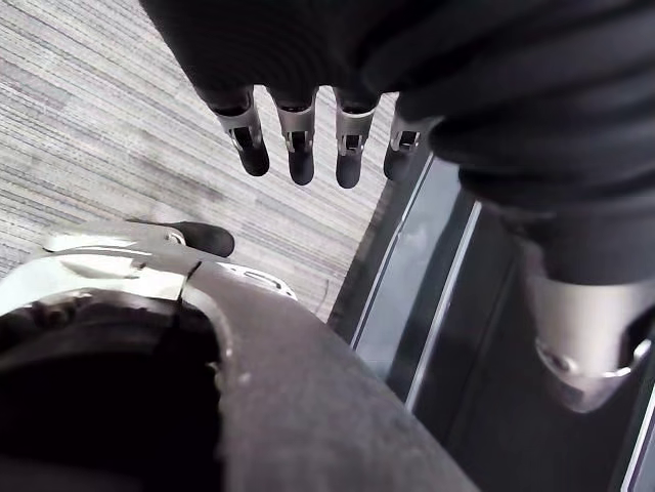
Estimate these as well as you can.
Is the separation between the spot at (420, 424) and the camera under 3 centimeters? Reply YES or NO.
NO.
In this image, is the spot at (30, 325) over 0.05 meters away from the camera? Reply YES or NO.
YES.
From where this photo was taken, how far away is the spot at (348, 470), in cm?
Around 5.8 centimeters.
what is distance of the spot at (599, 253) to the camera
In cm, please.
Around 6.2 centimeters.
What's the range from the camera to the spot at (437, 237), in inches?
Around 25.5 inches.
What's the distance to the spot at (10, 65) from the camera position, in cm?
Around 43.8 centimeters.
